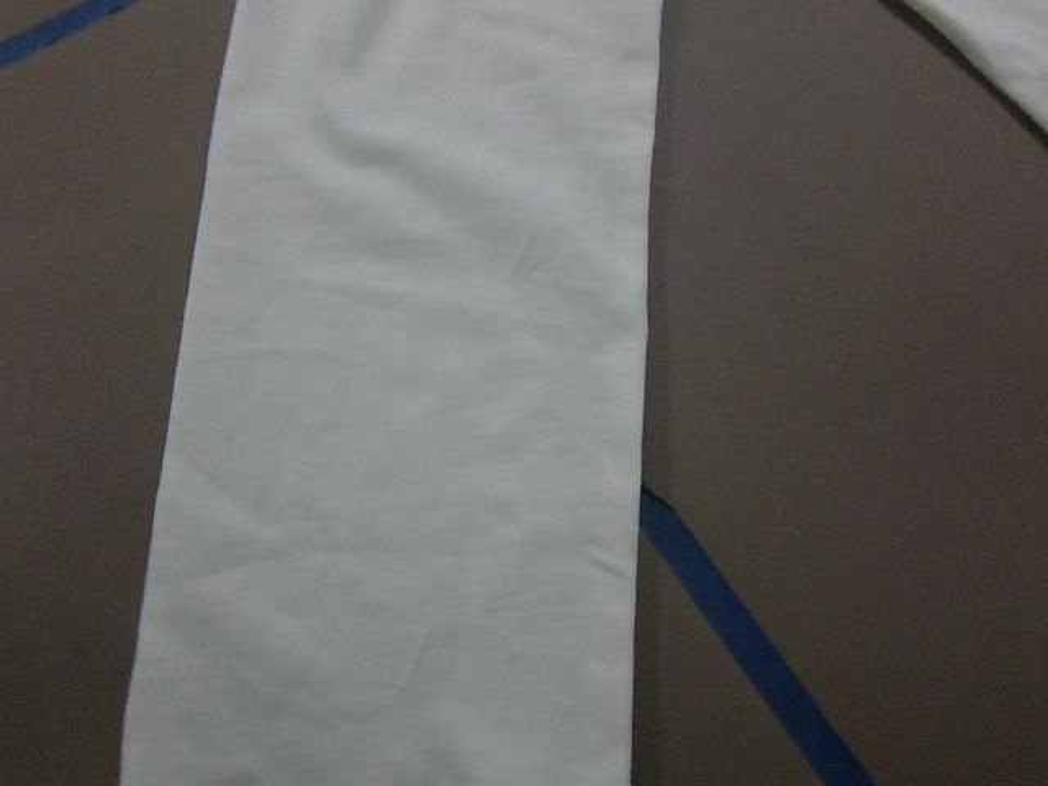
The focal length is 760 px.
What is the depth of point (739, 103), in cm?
21.4
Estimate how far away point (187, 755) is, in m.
0.174
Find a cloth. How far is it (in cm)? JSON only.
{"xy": [395, 549], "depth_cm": 18.4}
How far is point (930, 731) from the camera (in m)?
0.173
